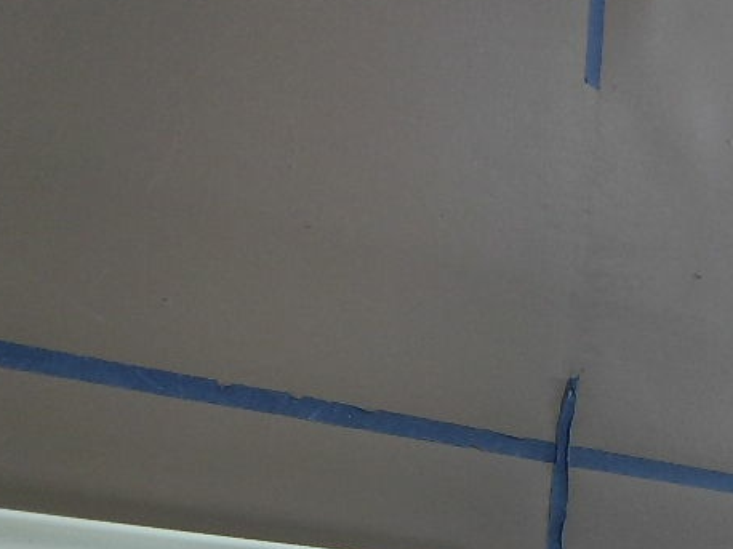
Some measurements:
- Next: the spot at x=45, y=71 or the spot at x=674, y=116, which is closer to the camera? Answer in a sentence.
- The nearer one is the spot at x=45, y=71.
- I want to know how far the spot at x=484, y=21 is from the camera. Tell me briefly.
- Maybe 402mm.
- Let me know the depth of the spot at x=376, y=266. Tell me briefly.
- Somewhere near 351mm.
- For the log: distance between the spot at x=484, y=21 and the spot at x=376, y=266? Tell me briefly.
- Roughly 154mm in a straight line.
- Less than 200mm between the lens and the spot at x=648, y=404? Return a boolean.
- false
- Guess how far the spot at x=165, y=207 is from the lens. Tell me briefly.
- 328mm, roughly.
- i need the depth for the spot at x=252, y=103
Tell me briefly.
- About 351mm.
